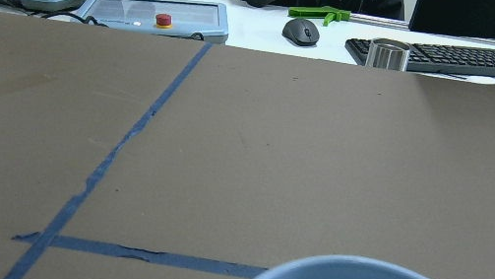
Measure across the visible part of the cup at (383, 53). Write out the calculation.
Real size ≈ 5.4 cm
Endpoints: (368, 51), (407, 58)
Size in the image = √((407 - 368)² + (58 - 51)²) = 40 px
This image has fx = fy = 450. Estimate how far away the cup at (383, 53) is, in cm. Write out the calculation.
Distance from the camera = focal length · real size / size in the image = 450 · 5.4 / 40 = 60.8 cm
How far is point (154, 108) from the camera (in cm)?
43.8
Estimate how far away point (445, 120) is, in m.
0.49
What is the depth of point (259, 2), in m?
1.19
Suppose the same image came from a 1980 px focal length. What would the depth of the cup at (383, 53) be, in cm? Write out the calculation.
Distance from the camera = focal length · real size / size in the image = 1980 · 5.4 / 40 = 267.3 cm
